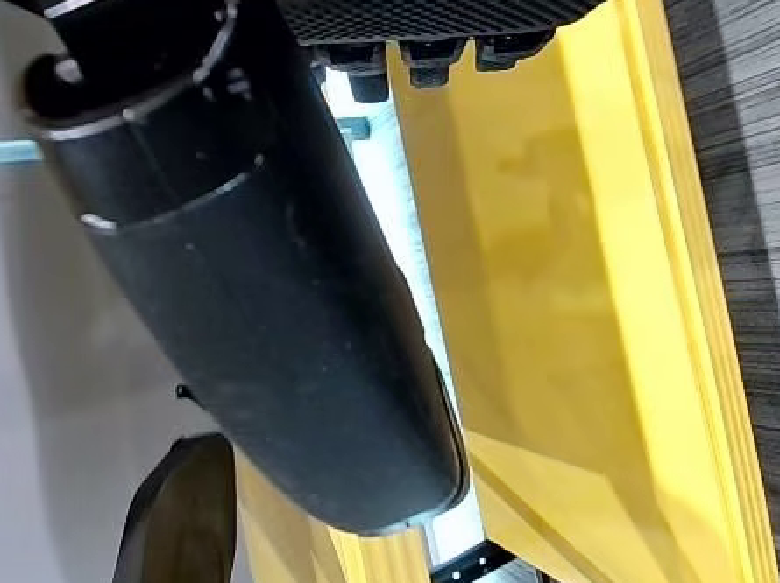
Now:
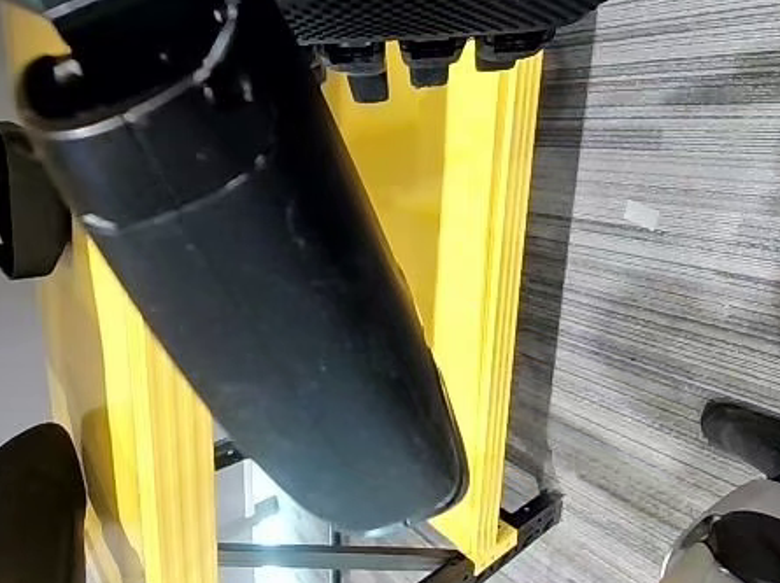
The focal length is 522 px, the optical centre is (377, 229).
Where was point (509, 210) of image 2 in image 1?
[692, 247]
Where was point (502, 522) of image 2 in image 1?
out of view
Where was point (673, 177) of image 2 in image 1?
out of view
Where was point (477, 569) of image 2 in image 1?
out of view
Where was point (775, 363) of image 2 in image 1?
out of view
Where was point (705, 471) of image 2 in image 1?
out of view
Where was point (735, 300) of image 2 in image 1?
out of view
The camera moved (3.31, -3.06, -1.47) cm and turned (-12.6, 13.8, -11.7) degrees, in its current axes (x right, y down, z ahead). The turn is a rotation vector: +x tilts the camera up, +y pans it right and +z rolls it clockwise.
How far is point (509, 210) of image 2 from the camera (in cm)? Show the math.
Match in image 1: (692, 247)
Lens distortion: small
Without the rotation = (692, 247) rotated by (12.6, -13.8, 11.7) degrees = (543, 181)
Parallax in x = 543 - 509 = 34 px
Pixels from centre = 543 - 377 = 166 px
Depth = (focal length * move right - pixels from centre * move ahead) / parallax = (522 * 3.31 - 166 * (-1.47)) / 34 = (1727.82 - (-244.02)) / 34 = 1971.84 / 34 = 58.0 cm
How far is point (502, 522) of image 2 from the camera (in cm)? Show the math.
Match in image 1: out of view, so can't triangulate
Depth ~ 71.9 cm
